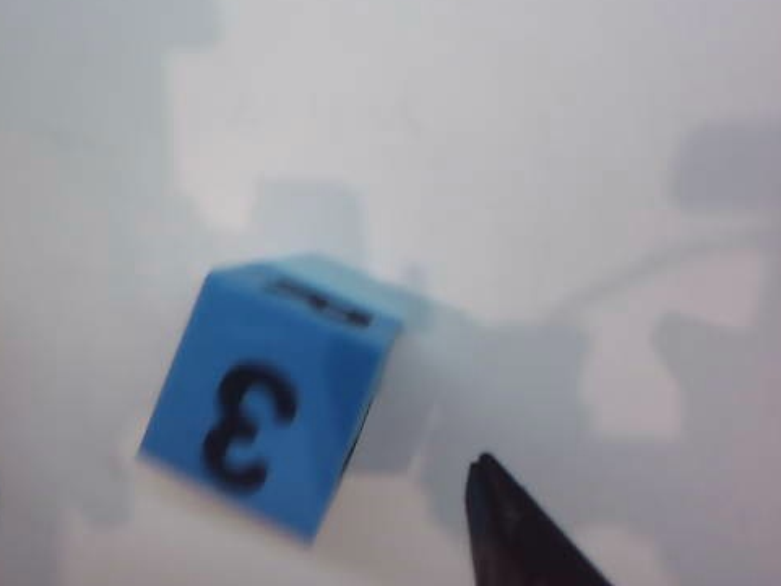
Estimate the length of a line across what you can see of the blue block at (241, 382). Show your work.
Physical size ≈ 5.1 cm
Opposite edges: (176, 356), (359, 430)
Apparent size = √((359 − 176)² + (430 − 356)²) = 197 px
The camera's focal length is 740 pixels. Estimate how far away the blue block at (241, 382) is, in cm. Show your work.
Distance from the camera = focal length × physical size / apparent size = 740 × 5.1 / 197 = 19.2 cm
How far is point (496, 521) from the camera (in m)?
0.081
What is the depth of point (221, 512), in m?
0.242
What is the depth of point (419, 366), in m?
0.230
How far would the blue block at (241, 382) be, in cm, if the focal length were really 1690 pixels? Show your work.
Distance from the camera = focal length × physical size / apparent size = 1690 × 5.1 / 197 = 43.8 cm
